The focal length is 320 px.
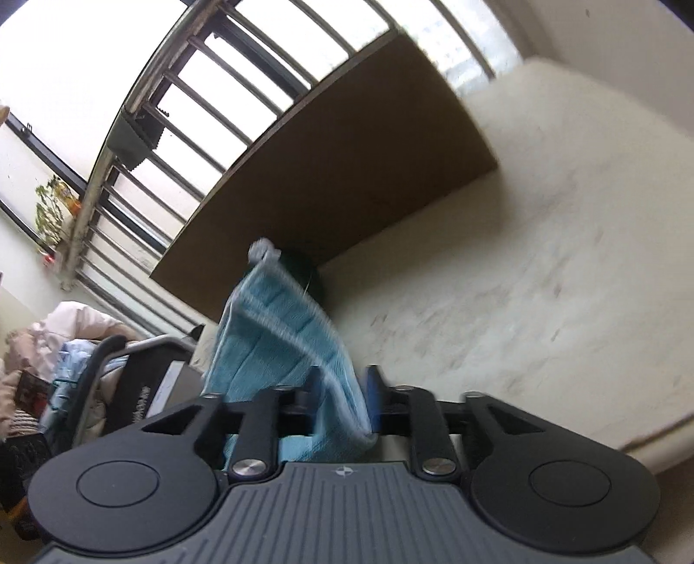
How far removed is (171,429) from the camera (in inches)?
2.82

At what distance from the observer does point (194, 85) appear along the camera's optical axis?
0.67 m

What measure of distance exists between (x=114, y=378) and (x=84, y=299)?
1.16m

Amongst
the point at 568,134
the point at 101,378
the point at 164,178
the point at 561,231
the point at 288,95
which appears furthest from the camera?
the point at 164,178

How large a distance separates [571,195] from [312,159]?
0.551ft

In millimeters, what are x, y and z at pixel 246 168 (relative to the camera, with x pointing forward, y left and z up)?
(221, 73, 96)

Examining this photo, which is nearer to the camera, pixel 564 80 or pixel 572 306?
pixel 572 306

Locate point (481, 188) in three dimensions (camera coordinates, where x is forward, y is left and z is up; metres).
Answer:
(0.198, -0.094, 0.074)

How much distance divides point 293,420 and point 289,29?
32.81 inches

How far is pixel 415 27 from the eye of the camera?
0.53m

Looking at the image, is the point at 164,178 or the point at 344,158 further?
the point at 164,178

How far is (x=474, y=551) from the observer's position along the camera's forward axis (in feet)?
0.11

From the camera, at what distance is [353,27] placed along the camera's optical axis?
55.4 cm

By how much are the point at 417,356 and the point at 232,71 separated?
82.3 cm

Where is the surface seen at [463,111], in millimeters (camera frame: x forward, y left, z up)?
(171, -76, 117)

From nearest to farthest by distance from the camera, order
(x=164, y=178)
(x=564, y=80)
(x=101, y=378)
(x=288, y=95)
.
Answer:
(x=564, y=80) < (x=101, y=378) < (x=288, y=95) < (x=164, y=178)

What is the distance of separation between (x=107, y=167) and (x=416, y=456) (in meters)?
1.13

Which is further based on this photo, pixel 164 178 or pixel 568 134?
pixel 164 178

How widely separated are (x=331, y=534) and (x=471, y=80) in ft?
2.81

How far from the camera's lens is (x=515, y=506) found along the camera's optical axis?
42mm

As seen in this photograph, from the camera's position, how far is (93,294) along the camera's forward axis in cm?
122.7

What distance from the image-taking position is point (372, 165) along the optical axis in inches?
8.28

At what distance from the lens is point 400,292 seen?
19.9 cm
